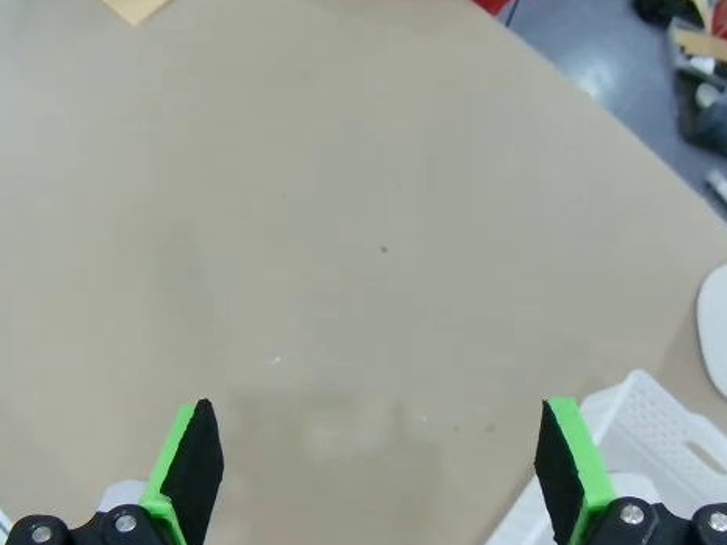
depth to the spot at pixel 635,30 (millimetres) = 1715
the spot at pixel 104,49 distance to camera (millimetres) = 438
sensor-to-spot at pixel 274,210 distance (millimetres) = 420
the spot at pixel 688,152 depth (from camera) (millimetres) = 1604
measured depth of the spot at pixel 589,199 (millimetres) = 461
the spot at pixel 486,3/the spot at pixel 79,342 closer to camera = spot at pixel 79,342
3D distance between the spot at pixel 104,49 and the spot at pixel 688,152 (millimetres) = 1739
